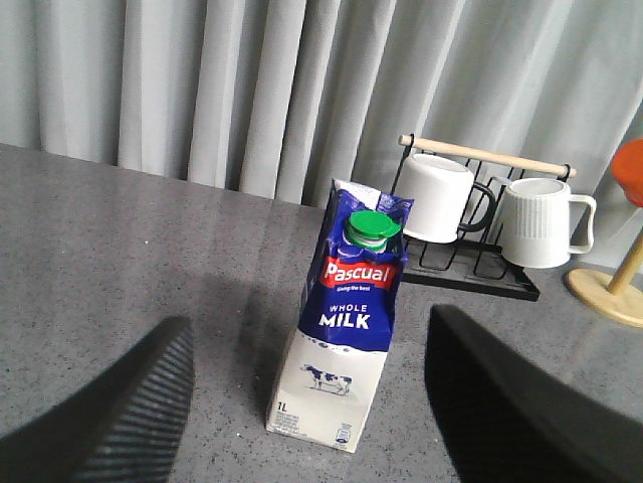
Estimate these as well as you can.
Straight-line distance, the surface at <557, 170> to the surface at <439, 447>: 41.5 centimeters.
With the surface at <439, 447> set to zero depth, the surface at <557, 170> sits at 24.1 centimeters.
Measured in 3D, the distance from the surface at <451, 216> to the surface at <600, 23> is 35.6 centimeters.
Measured from the camera, the surface at <306, 21> is 68.3 centimeters away.
Judging by eye, the surface at <192, 364> is 11.3 centimeters from the camera.
The distance between the lens and the surface at <600, 23> is 68.2 centimeters.
Comparing the surface at <75, 65> and the surface at <451, 216>, the more distant object is the surface at <75, 65>.
